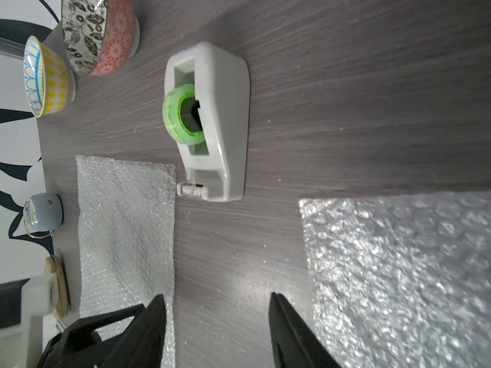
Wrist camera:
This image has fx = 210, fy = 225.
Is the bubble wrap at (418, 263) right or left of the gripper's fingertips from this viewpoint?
Right.

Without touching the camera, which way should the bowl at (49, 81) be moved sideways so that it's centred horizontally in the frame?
Right.

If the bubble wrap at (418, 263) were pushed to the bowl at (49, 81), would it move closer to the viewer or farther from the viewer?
Farther.

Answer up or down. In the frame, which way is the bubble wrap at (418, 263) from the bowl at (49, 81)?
Down.

